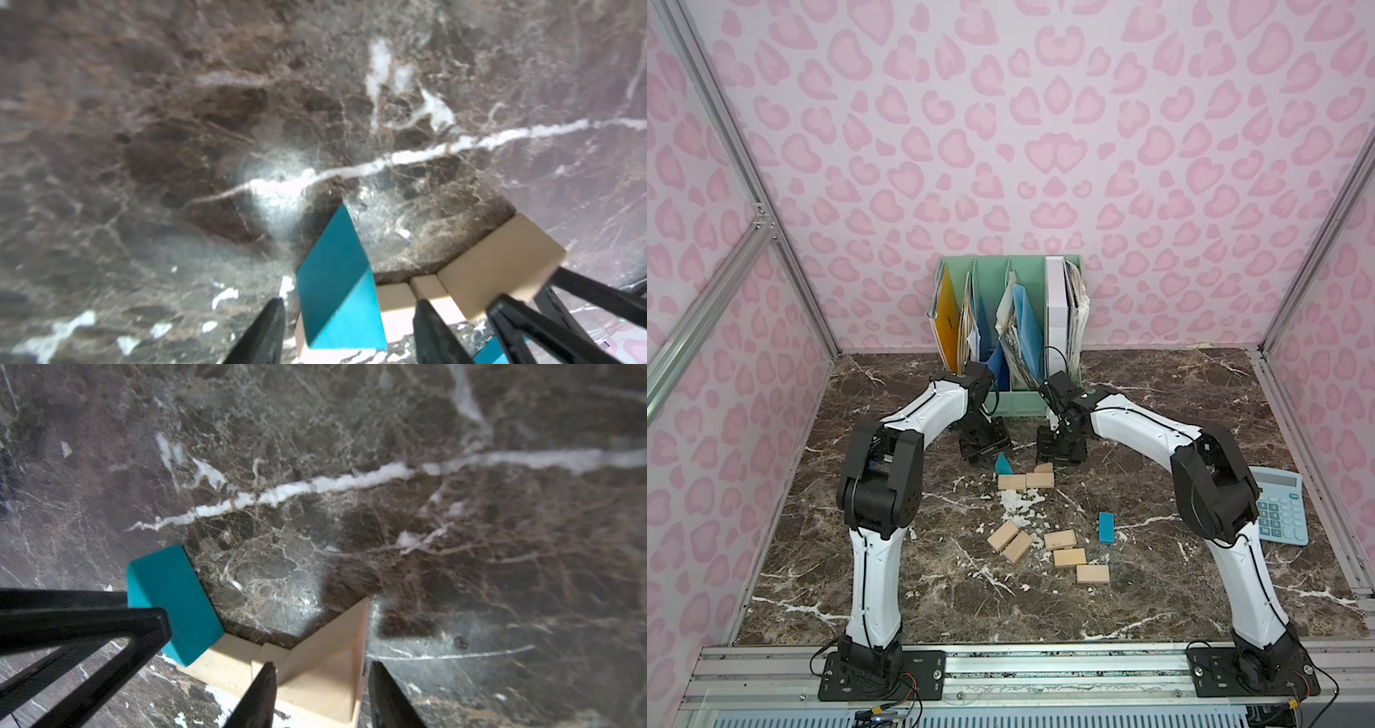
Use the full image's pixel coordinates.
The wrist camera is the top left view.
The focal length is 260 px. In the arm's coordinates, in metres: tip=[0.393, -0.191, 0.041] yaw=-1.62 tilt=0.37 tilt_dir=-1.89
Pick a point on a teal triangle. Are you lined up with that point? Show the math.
Teal triangle: at (340, 290)
Going straight down, the gripper lands at: (349, 315)
Offset right in the image ~ -0.003 m
Offset up in the image ~ 0.016 m
Image right, in the arm's axes = (cos(yaw), sin(yaw)) = (cos(-1.62), sin(-1.62)) = (-0.049, -0.999)
Image up, in the arm's axes = (-sin(yaw), cos(yaw)) = (0.999, -0.049)
Move = offset right * image right + offset up * image up = -0.003 * (-0.049, -0.999) + 0.016 * (0.999, -0.049) = (0.016, 0.002) m
Target = tip + move = (0.393, -0.191) + (0.016, 0.002) = (0.409, -0.189) m
Length of the move = sqrt(0.016**2 + 0.002**2) = 0.016 m
Lined up (within 0.02 m)? 0.016 < 0.02, so yes
